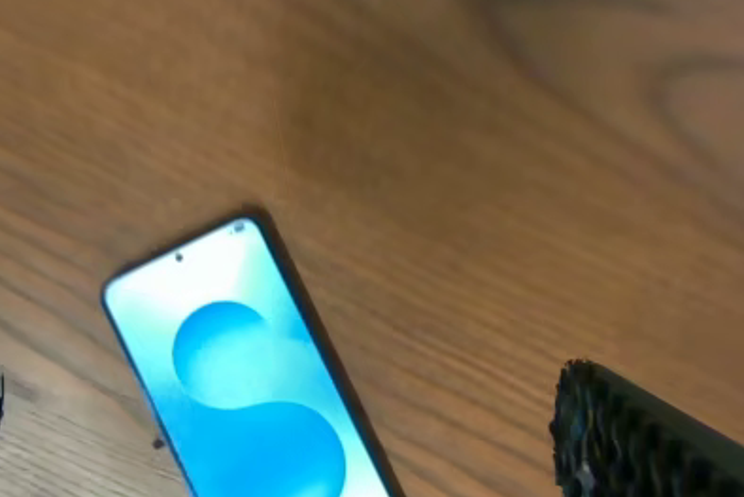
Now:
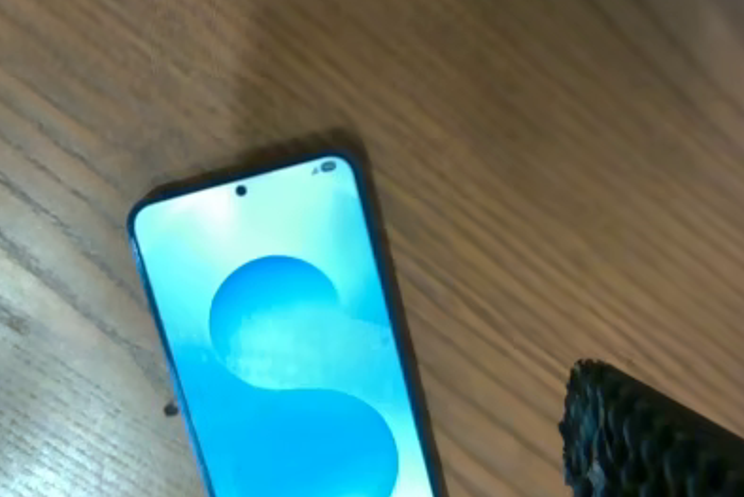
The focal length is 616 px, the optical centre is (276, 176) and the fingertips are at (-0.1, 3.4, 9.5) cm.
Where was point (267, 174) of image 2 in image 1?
[195, 241]
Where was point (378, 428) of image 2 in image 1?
[323, 428]
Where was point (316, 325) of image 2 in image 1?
[257, 351]
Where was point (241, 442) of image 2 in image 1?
[214, 454]
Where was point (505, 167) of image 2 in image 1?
[378, 204]
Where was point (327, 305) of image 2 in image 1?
[261, 333]
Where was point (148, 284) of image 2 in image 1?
[121, 340]
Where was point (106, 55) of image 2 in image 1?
[67, 180]
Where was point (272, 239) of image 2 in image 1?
[210, 290]
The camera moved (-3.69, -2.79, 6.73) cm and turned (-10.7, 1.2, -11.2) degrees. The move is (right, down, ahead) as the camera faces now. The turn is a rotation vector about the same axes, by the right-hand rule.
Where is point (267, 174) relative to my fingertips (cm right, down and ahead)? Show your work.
In image 1: (195, 241)
Lens distortion: small
With the camera's turn undone = (195, 241) rotated by (10.7, -1.2, 11.2) degrees = (182, 108)
Shift in x = 182 - 267 = -85 px
Pixels from centre = 182 - 276 = -94 px
Depth = (focal length × move right - pixels from centre × move ahead) / shift = (616 × (-3.69) - (-94) × 6.73) / (-85) = (-2273.04 - (-632.62)) / (-85) = -1640.42 / (-85) = 19.3 cm
Right of the camera = (x - centre x) × depth / focal length = (267 - 276) × 19.3 / 616 = -0.3 cm
Down from the camera = (y - centre y) × depth / focal length = (174 - 176) × 19.3 / 616 = -0.1 cm
Offset = (right, down, depth) - fingertips = (-0.3, -0.1, 19.3) - (-0.1, 3.4, 9.5) = (-0.2, -3.5, 9.8) cm
Between the fingers? no
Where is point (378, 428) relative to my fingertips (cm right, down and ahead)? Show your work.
In image 1: (323, 428)
Lens distortion: small
With the camera's turn undone = (323, 428) rotated by (10.7, -1.2, 11.2) degrees = (272, 305)
Shift in y = 305 - 428 = -123 px
Pixels from centre = 305 - 176 = 129 px
Depth = (focal length × move down - pixels from centre × move ahead) / shift = (616 × (-2.79) - 129 × 6.73) / (-123) = (-1718.64 - 868.17) / (-123) = -2586.81 / (-123) = 21.0 cm
Right of the camera = (x - centre x) × depth / focal length = (378 - 276) × 21.0 / 616 = 3.5 cm
Down from the camera = (y - centre y) × depth / focal length = (428 - 176) × 21.0 / 616 = 8.6 cm
Offset = (right, down, depth) - fingertips = (3.5, 8.6, 21.0) - (-0.1, 3.4, 9.5) = (3.6, 5.2, 11.5) cm
Between the fingers? no
